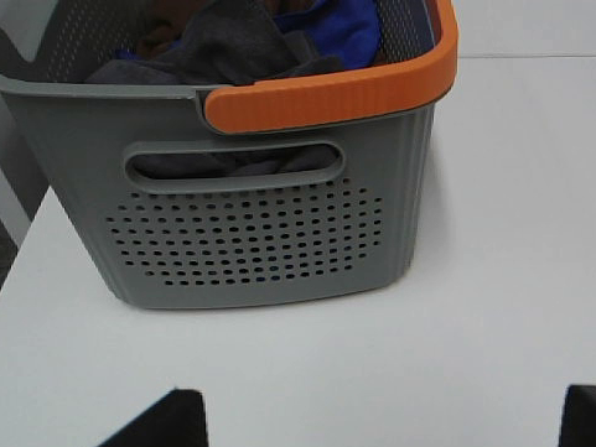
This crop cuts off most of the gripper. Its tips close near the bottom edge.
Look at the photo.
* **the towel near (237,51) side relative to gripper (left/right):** Left.
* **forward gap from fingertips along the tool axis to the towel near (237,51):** 39.4 cm.
